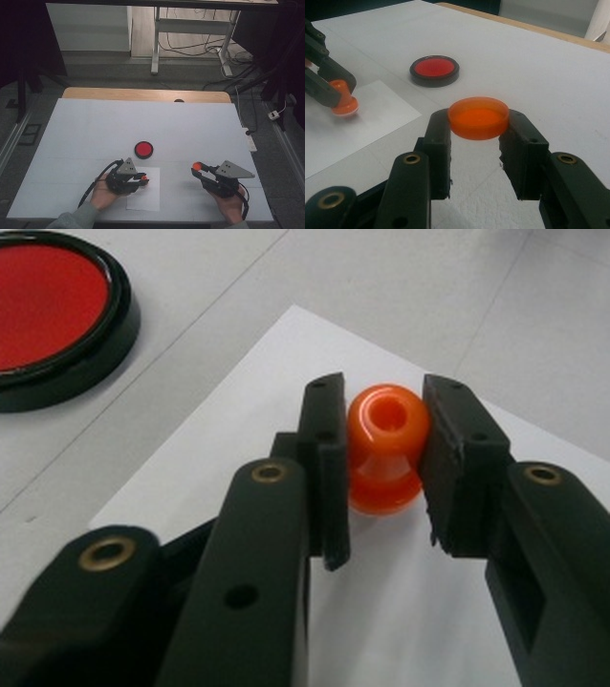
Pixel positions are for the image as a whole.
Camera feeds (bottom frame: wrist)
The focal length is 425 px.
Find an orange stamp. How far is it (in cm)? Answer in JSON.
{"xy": [386, 449], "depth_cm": 9.2}
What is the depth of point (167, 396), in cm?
13.6
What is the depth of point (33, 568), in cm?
10.8
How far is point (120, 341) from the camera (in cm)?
13.6
